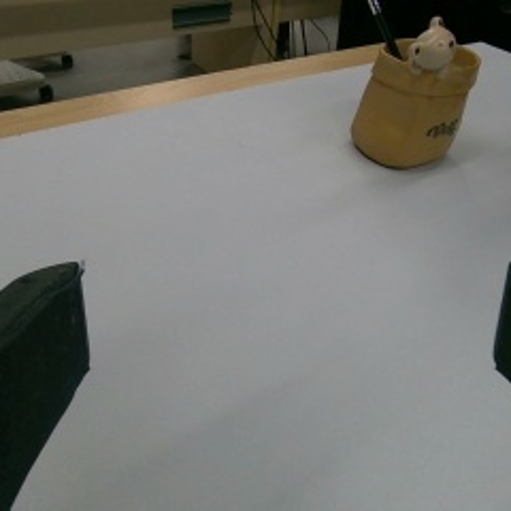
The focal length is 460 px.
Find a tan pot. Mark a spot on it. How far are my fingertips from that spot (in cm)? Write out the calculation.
Where the fingertips would meet: at (282, 285), depth ≈ 11.4 cm
Tan pot: at (407, 122), depth ≈ 33.6 cm
Forward = object depth - fingertip depth = 33.6 - 11.4 = 22.2 cm
Right of the fingertips ≈ 11.0 cm
Down from the fingertips ≈ -10.4 cm
Total distance = sqrt(forward^2 + right^2 + down^2) = sqrt(22.2^2 + 11.0^2 + (-10.4)^2) = 26.9 cm
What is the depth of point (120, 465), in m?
0.181
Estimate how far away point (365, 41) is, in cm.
145.1
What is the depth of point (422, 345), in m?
0.233
